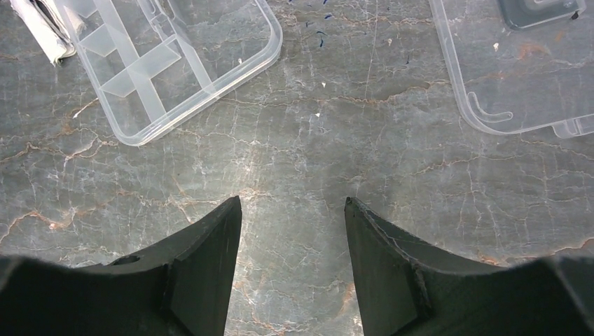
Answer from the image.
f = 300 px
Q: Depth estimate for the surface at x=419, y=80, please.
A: 22.0 centimetres
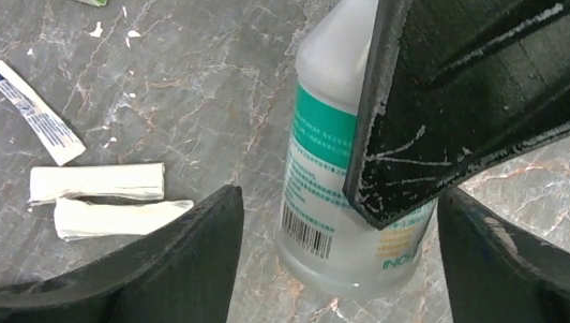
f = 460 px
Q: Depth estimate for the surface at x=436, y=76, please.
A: 8.4 centimetres
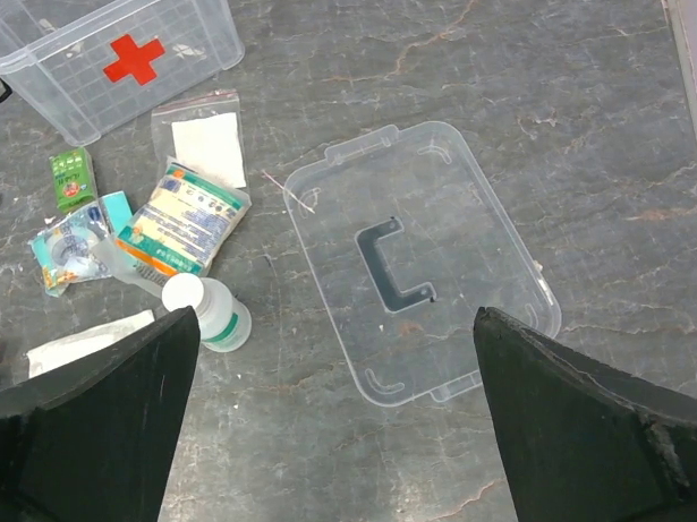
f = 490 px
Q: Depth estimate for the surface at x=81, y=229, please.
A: 43.5 centimetres
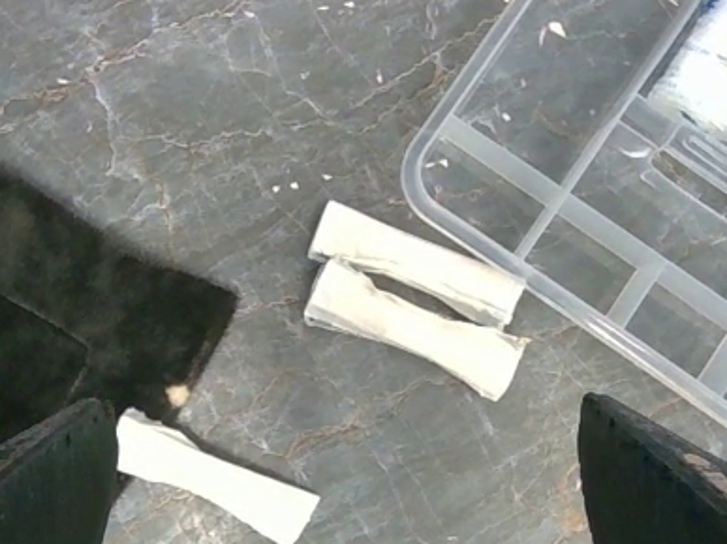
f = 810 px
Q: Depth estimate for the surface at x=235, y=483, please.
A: 30.8 centimetres
